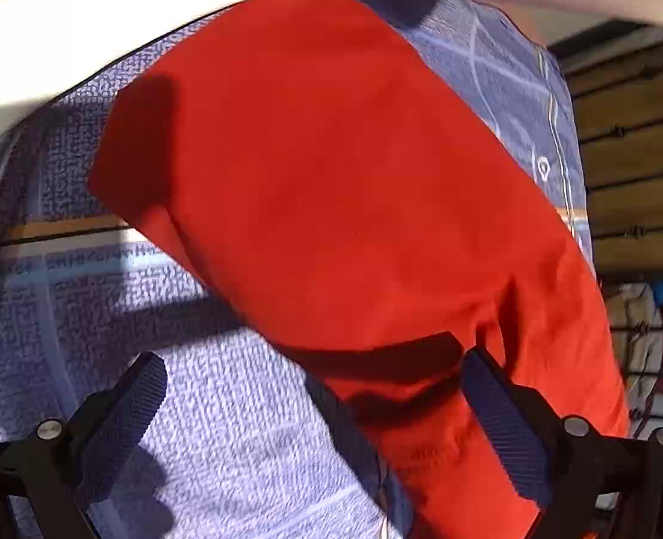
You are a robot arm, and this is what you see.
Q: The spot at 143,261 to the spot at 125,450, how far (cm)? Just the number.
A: 9.8
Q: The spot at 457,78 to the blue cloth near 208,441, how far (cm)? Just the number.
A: 33.4
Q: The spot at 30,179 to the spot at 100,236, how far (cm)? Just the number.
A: 4.6
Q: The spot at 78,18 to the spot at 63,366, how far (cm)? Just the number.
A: 17.3
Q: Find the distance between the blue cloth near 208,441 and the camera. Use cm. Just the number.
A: 16.9
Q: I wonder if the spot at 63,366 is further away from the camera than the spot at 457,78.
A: No
